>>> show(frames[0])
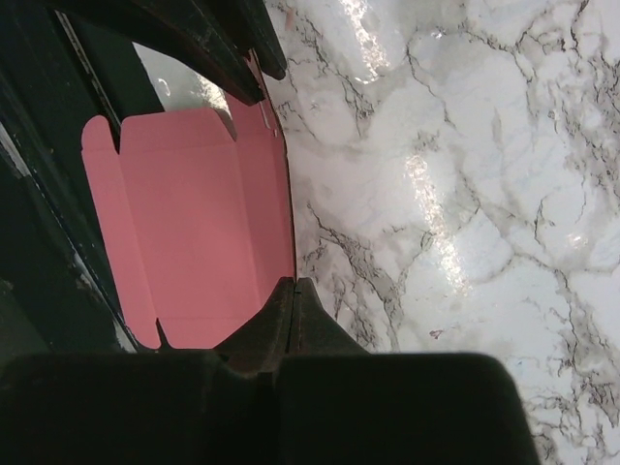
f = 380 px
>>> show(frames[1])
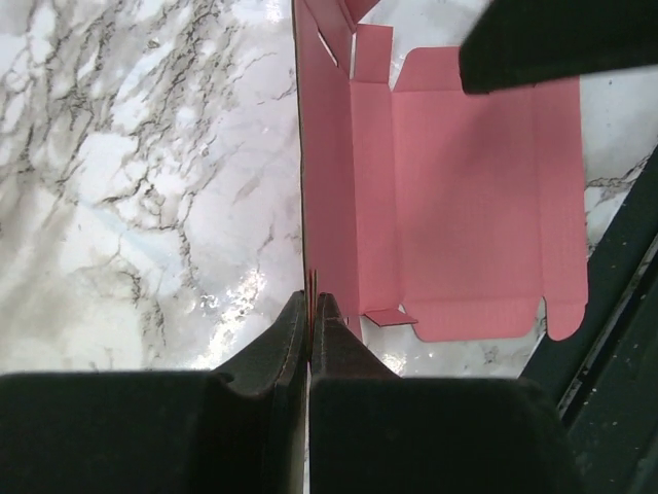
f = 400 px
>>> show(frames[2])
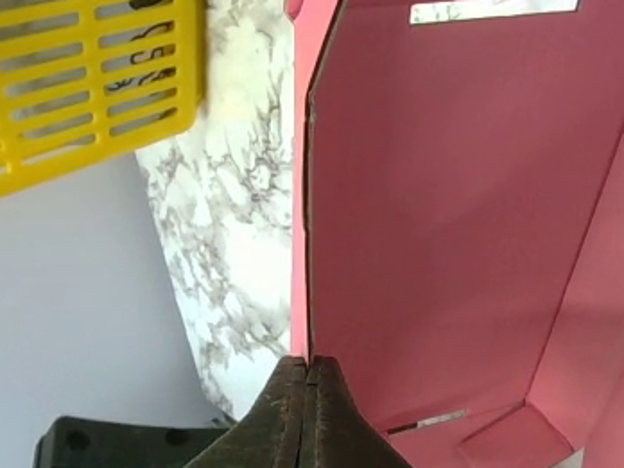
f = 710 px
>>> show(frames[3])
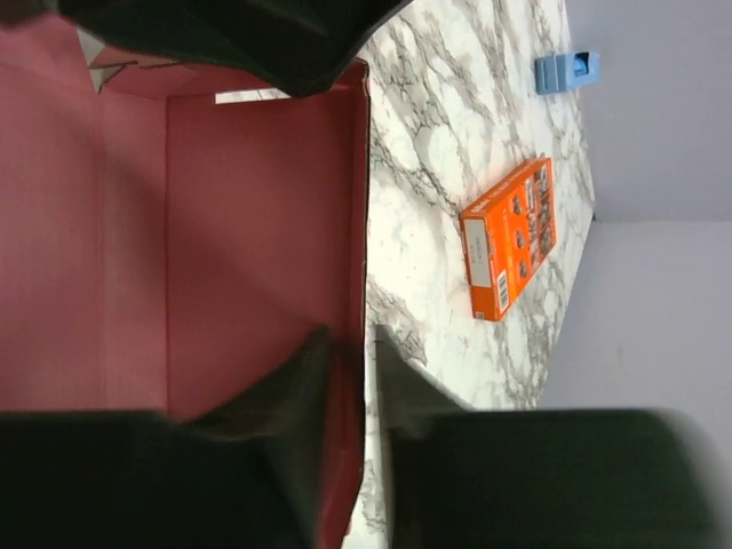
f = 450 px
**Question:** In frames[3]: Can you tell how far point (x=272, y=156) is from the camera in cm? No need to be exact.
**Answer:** About 15 cm.

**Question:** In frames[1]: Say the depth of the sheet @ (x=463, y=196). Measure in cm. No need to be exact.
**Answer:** About 22 cm.

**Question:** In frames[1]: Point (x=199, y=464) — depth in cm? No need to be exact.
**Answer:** About 3 cm.

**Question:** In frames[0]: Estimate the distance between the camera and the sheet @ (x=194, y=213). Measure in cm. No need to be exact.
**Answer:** About 24 cm.

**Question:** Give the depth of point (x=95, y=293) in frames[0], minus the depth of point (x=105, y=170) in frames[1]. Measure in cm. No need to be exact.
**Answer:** 4 cm.

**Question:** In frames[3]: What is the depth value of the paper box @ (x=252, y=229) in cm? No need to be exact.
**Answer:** About 16 cm.

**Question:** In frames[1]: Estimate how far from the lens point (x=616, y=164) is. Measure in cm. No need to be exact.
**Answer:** About 23 cm.

